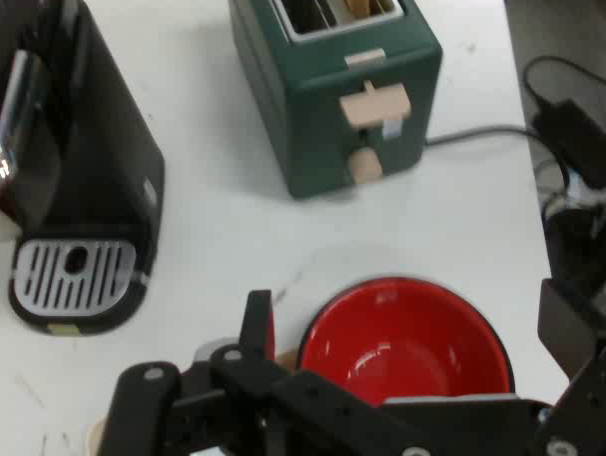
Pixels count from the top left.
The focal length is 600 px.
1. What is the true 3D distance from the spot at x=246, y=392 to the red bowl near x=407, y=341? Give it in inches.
15.1 in
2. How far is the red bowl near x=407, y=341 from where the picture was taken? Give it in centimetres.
48.9 cm
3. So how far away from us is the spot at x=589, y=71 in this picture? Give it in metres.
1.746 m
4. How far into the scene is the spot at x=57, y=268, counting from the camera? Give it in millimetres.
523 mm
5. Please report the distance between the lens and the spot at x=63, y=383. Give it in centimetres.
49.7 cm
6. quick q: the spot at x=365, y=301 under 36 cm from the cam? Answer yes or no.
no
